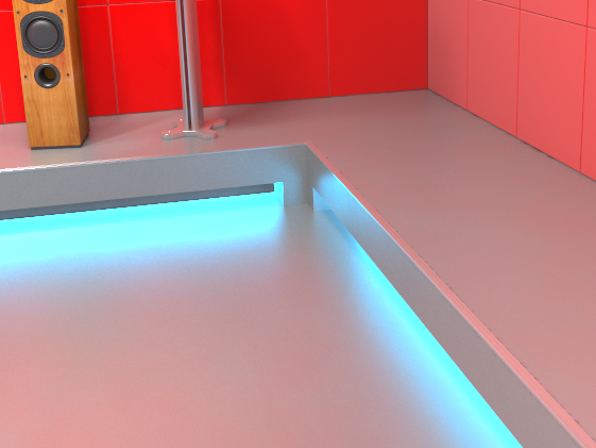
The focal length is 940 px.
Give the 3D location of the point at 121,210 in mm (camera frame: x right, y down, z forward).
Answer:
(-708, -57, 3799)

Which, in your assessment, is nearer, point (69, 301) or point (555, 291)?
point (555, 291)

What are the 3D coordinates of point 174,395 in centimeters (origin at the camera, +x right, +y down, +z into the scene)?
(-31, 43, 242)

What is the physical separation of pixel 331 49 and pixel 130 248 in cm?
157

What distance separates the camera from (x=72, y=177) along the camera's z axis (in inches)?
140

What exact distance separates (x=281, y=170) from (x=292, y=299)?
0.91 m

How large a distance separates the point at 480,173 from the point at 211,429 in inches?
56.7

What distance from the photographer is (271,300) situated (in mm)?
2933

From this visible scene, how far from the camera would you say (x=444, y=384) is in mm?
2418

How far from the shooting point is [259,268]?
3.18 m

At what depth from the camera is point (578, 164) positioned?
3.21m

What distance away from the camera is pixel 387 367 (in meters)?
2.51

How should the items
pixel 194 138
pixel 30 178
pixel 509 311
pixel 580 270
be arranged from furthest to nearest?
pixel 194 138
pixel 30 178
pixel 580 270
pixel 509 311

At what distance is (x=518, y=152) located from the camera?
3.47 meters

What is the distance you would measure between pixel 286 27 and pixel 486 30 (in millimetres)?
982

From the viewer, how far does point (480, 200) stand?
2978 millimetres

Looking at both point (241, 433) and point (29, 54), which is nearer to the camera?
point (241, 433)

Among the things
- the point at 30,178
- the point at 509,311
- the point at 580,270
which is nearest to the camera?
the point at 509,311

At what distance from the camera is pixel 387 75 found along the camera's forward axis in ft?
14.8

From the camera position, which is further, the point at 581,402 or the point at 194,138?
the point at 194,138

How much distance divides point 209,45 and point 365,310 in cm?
190

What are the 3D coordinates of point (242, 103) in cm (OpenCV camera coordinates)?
(-26, -57, 441)

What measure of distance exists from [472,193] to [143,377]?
1.22 metres
